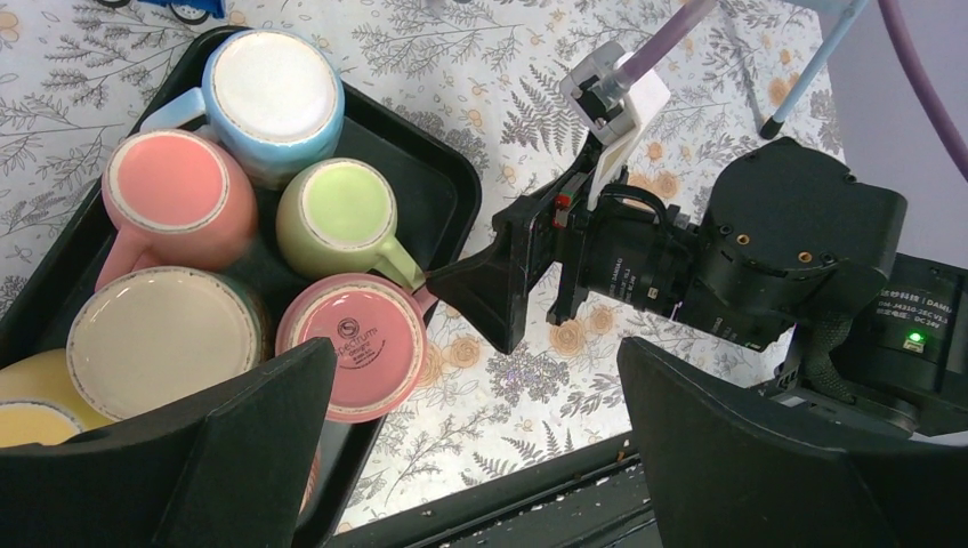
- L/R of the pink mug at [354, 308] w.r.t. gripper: Left.
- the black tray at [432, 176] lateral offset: Left 4.6 cm.
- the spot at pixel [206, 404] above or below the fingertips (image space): Below.
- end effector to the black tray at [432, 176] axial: 26.2 cm.
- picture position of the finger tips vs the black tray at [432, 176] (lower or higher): Lower.
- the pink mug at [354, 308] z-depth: 28.2 cm.
